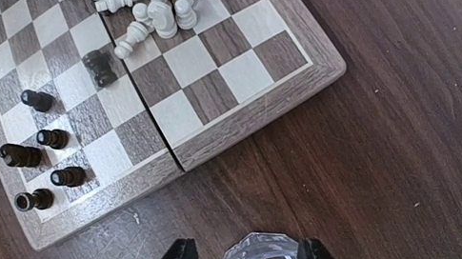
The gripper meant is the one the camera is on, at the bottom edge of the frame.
**Question:** What about the white pawn at (185, 13), within 20 inches of the jaw tips? Yes or no?
**Answer:** Yes

**Question:** What lateral offset do the fingertips have to make up to be aligned with the board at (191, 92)? Use inches. Leave out the unit. Count left as positive.
**Answer:** +1.5

**Question:** What's the along-axis gap between the gripper tips and the board? Use inches. Leave out the unit.
**Answer:** 5.6

